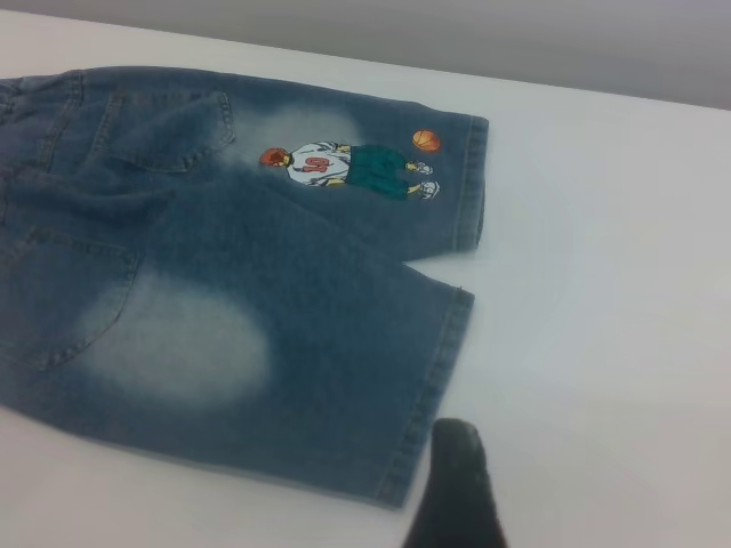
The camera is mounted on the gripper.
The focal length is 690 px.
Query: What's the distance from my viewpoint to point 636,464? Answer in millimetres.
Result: 485 millimetres
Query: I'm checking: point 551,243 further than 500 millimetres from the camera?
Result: yes
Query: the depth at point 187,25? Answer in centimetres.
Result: 88.6 centimetres
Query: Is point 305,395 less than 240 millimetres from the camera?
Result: no
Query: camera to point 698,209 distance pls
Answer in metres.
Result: 0.639 metres
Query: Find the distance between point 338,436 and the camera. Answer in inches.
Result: 19.3 inches
